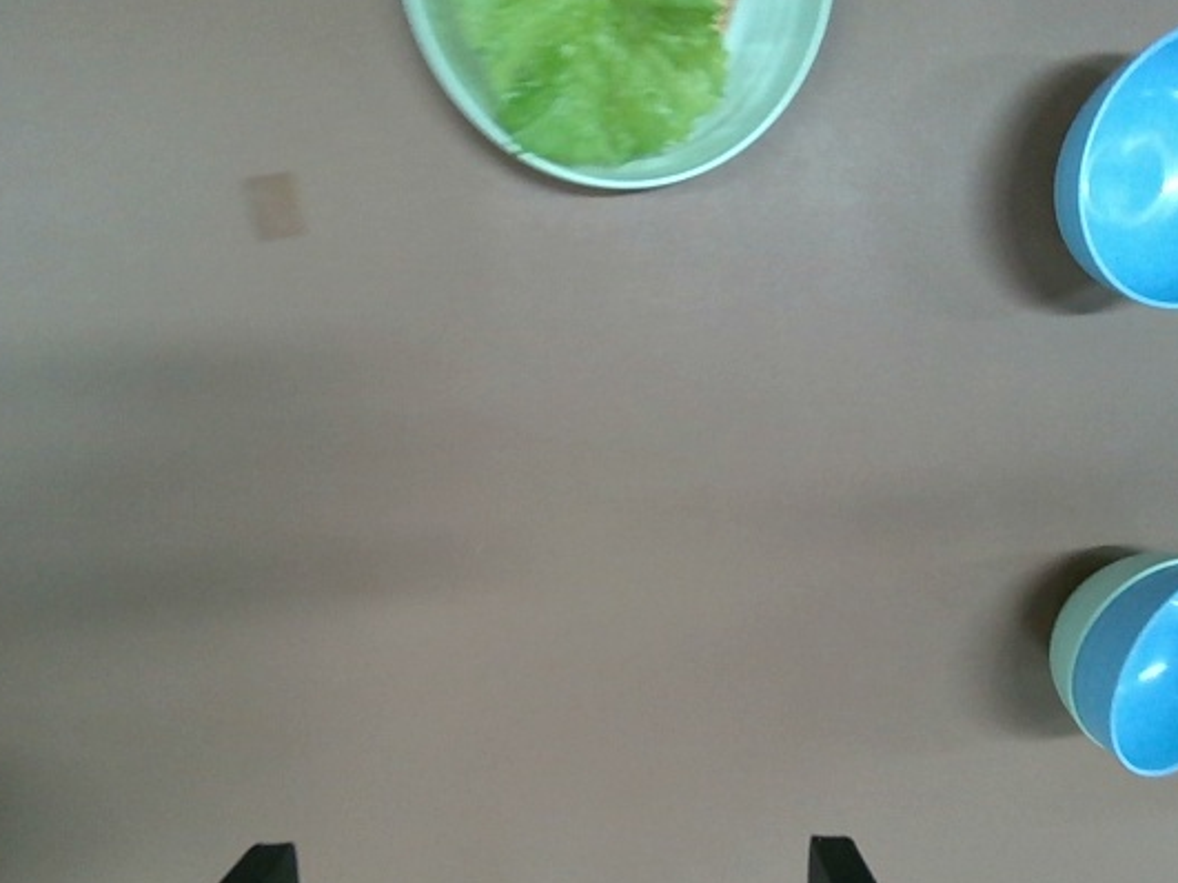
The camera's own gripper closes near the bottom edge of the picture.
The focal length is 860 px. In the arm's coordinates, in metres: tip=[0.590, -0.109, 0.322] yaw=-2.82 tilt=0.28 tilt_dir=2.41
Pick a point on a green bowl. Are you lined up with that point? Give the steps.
Green bowl: pixel (775, 27)
Spot straight below the gripper: (507, 453)
Offset right in the image ~ 0.142 m
Offset up in the image ~ 0.209 m
Image right, in the arm's axes = (cos(yaw), sin(yaw)) = (cos(-2.82), sin(-2.82)) = (-0.949, -0.316)
Image up, in the arm's axes = (-sin(yaw), cos(yaw)) = (0.316, -0.949)
Move = offset right * image right + offset up * image up = 0.142 * (-0.949, -0.316) + 0.209 * (0.316, -0.949) = (-0.069, -0.243) m
New position = tip + move = (0.590, -0.109) + (-0.069, -0.243) = (0.521, -0.352) m
Distance to move = sqrt((-0.069)**2 + (-0.243)**2) = 0.253 m
Lined up (within 0.02 m)? 0.253 >= 0.02, so no
